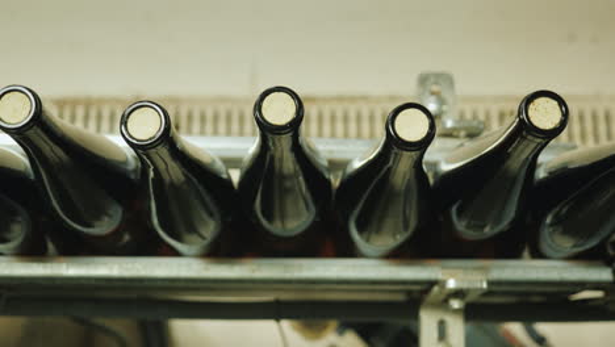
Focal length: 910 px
Q1. From this photo, how wide is the cork stopper @ (x=143, y=124)? Tell me briefly.
A1. Just about 2.1 cm.

Q2. I want to know how far the metal bracket @ (x=446, y=105) is from the camera. Answer in a sentence.
A2. That's 78.1 cm.

Q3. For my lab report, what is the width of the wine bottle @ (x=284, y=180)? Tell me briefly.
A3. Something like 6.7 cm.

